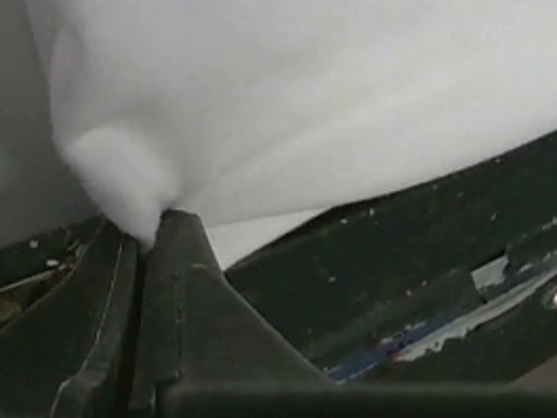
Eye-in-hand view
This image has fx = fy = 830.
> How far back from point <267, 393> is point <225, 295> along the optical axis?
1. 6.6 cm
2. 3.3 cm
1
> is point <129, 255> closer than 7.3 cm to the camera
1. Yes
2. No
2
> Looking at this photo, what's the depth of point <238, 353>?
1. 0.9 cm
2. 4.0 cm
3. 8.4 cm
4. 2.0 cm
3
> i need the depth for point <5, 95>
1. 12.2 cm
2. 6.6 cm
1
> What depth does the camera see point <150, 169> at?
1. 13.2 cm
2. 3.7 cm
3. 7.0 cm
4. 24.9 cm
1
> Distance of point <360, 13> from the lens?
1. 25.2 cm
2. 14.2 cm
2
